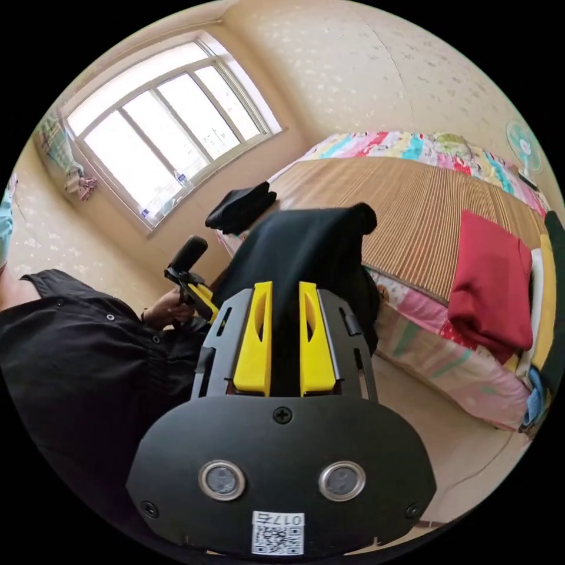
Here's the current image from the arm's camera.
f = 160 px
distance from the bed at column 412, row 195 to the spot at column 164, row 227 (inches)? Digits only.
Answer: 74.9
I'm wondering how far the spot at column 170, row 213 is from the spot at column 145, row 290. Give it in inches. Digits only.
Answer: 30.5
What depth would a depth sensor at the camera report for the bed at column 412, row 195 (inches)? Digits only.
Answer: 19.8
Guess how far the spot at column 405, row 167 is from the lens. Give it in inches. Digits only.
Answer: 24.3
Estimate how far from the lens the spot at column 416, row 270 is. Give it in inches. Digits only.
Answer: 14.2
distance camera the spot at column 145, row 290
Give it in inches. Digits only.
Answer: 42.9
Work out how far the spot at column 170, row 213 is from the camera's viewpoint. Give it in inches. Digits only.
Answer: 50.9
